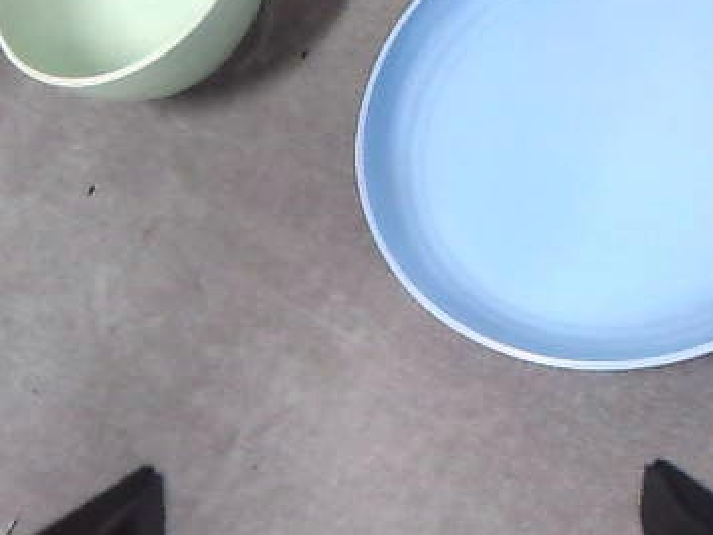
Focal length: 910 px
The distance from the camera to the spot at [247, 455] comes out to 37 cm.
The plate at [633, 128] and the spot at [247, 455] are 20 cm apart.
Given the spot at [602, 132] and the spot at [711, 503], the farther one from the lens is the spot at [602, 132].
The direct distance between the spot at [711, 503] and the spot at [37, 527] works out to 35 cm.
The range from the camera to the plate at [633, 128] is 35 cm.
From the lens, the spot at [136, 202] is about 43 cm away.
